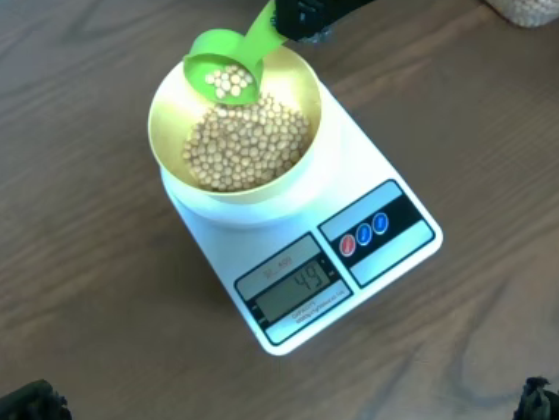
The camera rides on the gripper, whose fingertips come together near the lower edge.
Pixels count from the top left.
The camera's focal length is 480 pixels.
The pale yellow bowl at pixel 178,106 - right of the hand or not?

no

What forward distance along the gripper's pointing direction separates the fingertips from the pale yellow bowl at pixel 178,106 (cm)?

That'd be 28.2 cm.

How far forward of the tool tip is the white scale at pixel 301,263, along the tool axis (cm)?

Roughly 23.2 cm.

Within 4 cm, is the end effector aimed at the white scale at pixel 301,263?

no

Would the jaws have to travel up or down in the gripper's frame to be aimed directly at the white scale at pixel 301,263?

It's down in the gripper's frame.

